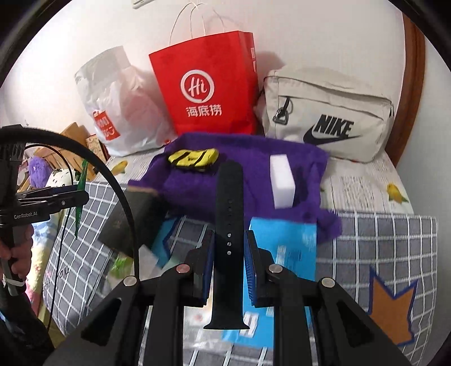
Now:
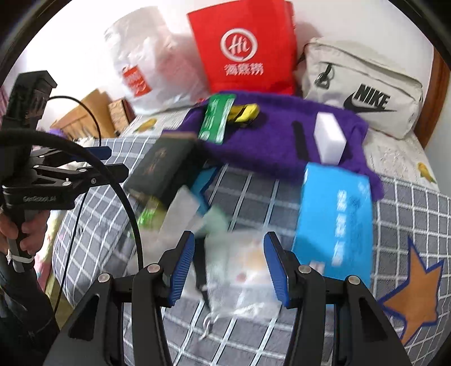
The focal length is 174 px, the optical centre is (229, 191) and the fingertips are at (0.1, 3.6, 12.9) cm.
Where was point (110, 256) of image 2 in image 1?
[94, 296]
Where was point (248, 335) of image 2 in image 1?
[209, 364]
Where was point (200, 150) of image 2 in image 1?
[161, 202]
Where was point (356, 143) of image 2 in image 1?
[313, 181]
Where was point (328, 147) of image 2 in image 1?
[278, 193]
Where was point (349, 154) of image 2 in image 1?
[306, 193]
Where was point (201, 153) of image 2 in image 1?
[163, 205]
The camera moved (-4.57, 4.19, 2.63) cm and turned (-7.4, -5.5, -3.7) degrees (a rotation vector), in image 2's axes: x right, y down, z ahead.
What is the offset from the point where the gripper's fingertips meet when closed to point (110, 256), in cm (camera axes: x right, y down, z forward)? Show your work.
In image 1: (94, 296)
Lens distortion: too large to triangulate
Depth by eye ≈ 21.5 cm
Right of the camera ≈ -18.9 cm
Down from the camera ≈ 10.4 cm
From the fingertips = (right, down, depth) − fingertips = (-18.9, 10.4, 21.5) − (0.1, 3.6, 12.9) = (-19.0, 6.8, 8.6) cm
Between the fingers? no
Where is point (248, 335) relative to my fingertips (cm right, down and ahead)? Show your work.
In image 1: (209, 364)
Lens distortion: too large to triangulate
Depth by eye ≈ 14.4 cm
Right of the camera ≈ 2.1 cm
Down from the camera ≈ 16.1 cm
From the fingertips = (right, down, depth) − fingertips = (2.1, 16.1, 14.4) − (0.1, 3.6, 12.9) = (2.0, 12.5, 1.5) cm
Between the fingers? no
